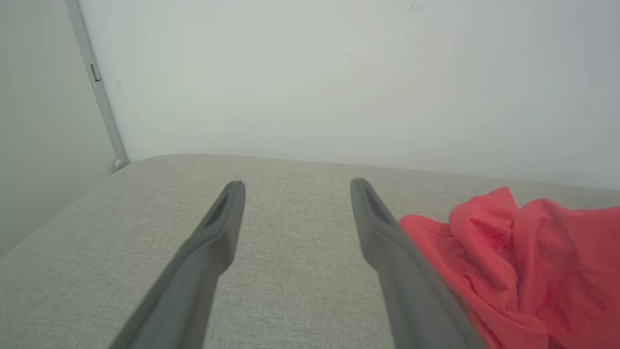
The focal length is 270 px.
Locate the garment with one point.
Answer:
(552, 276)

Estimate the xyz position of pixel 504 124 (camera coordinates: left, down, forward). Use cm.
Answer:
(-41.6, -10.6, 56.3)

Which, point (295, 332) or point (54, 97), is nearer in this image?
point (295, 332)

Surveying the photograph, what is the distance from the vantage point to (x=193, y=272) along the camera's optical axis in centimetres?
6.7

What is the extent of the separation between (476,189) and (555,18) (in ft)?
1.216

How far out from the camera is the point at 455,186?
40.3cm

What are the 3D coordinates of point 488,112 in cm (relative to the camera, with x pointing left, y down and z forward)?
(-37.4, -13.0, 55.3)

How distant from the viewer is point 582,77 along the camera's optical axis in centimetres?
50.2

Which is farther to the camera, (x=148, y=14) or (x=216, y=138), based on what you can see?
(x=216, y=138)

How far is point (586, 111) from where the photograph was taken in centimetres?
53.3

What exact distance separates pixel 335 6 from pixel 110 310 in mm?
544

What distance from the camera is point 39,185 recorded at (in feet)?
1.559

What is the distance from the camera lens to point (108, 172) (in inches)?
25.44

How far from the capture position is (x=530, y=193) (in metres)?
0.395

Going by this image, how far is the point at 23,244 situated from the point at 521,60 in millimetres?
815

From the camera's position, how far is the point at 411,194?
1.228ft

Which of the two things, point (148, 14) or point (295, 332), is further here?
point (148, 14)

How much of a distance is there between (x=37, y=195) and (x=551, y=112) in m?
1.023
